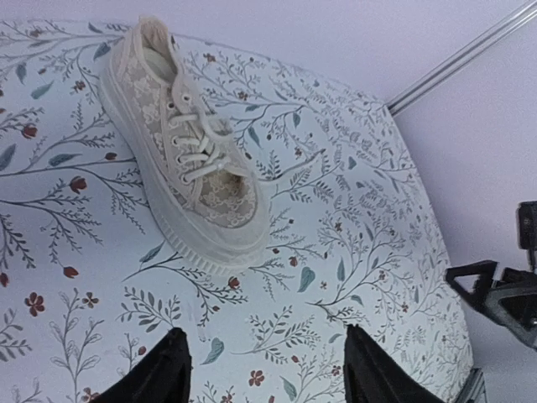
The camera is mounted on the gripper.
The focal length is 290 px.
- range to the shoe at (207, 205) from gripper tips: 6 inches
